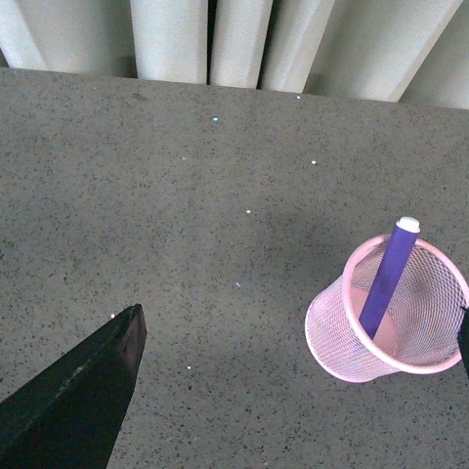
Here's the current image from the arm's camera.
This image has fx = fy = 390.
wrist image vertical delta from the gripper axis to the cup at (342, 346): down by 11.4 cm
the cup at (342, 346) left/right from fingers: right by 4.2 cm
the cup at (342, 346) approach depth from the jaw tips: 10.5 cm
